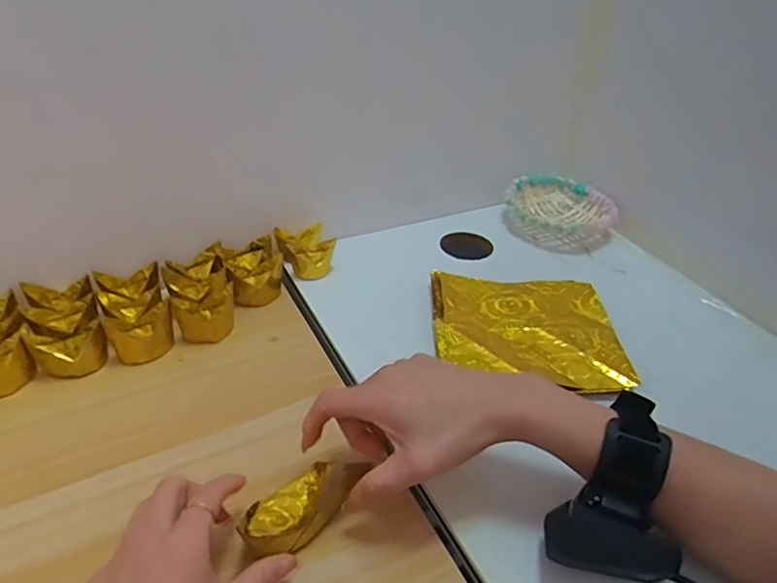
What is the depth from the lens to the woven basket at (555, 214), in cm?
68.6
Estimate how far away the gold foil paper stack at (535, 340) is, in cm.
51.2
